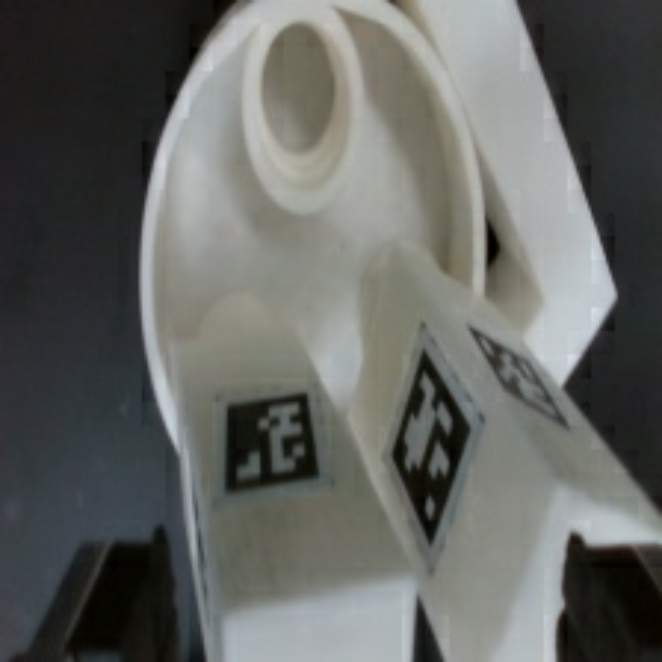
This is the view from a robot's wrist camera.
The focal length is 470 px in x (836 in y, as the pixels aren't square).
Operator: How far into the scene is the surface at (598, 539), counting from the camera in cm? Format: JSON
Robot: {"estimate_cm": 9.1}
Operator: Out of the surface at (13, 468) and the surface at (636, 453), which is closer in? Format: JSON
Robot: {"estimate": "surface at (13, 468)"}
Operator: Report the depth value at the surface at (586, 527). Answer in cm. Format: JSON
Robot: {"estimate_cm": 8.9}
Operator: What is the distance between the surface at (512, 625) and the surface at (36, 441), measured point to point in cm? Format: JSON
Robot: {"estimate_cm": 15.6}
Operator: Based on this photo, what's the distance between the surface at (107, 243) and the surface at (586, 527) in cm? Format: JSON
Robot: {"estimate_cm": 14.1}
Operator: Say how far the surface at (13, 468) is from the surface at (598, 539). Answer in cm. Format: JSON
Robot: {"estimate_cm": 17.9}
